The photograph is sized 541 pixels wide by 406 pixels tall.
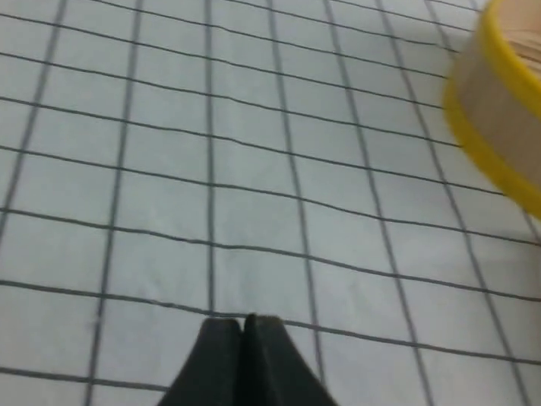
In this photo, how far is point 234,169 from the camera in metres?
0.388

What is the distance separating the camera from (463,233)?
0.407 m

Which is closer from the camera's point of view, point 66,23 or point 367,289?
point 367,289

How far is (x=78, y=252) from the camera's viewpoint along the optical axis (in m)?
0.318

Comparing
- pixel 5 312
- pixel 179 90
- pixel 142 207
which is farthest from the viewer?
pixel 179 90

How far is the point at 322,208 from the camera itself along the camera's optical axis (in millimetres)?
387

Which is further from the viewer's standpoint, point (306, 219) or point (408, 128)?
point (408, 128)

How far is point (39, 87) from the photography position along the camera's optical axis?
38.7 centimetres

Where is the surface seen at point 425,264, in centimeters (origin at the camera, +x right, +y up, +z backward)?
(8.3, -3.3, -38.0)

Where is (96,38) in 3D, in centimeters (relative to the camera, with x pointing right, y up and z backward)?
(-11.2, 10.7, -43.5)

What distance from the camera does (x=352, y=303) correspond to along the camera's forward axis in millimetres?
345

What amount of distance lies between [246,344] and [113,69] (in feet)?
1.137

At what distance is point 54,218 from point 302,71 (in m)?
0.223

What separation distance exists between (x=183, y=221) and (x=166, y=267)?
3.2 cm

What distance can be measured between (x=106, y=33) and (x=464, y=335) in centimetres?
28.4

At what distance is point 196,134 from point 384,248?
126 millimetres

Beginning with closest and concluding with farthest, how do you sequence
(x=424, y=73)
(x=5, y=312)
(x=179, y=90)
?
(x=5, y=312) < (x=179, y=90) < (x=424, y=73)

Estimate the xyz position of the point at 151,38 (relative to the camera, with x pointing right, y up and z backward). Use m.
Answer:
(-0.080, 0.111, -0.455)

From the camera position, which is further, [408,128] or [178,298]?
[408,128]

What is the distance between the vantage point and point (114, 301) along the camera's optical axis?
1.001 feet

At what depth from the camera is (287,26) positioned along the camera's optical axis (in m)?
0.516

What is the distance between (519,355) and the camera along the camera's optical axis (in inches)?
13.88

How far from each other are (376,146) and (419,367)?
6.29 inches
